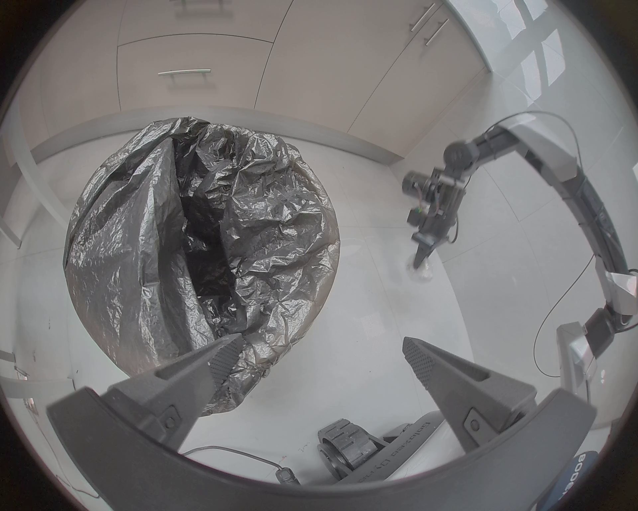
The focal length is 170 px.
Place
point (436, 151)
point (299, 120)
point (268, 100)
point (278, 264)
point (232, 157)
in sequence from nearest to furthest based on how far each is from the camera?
point (278, 264)
point (232, 157)
point (268, 100)
point (299, 120)
point (436, 151)

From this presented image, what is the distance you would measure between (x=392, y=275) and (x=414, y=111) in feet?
2.276

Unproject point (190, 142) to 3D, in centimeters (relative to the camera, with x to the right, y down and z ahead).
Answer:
(-13.5, -11.9, 13.4)

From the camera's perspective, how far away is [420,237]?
329mm

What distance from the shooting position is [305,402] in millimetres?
275

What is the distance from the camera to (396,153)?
773 millimetres

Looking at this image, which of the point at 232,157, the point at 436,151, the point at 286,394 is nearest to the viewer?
the point at 232,157

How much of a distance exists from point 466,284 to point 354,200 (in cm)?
63.7

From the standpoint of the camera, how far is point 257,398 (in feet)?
0.802

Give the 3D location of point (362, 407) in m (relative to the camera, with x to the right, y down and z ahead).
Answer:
(0.100, 0.349, 0.309)

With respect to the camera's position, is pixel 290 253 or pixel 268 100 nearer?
pixel 290 253

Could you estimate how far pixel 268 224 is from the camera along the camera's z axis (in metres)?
0.146

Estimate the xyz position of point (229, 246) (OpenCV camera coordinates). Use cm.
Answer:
(-8.0, -0.8, 14.2)

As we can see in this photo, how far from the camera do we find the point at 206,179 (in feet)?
0.470

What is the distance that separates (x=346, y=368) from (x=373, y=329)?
0.128 m

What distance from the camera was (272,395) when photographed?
25.9cm

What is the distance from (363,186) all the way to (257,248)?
25.76 inches

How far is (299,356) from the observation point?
314 mm

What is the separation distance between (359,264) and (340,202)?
0.226m

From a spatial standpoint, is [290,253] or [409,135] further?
[409,135]

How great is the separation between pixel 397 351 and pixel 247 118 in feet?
2.915

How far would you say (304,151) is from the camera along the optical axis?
616mm

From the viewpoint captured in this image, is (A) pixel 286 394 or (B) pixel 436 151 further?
(B) pixel 436 151
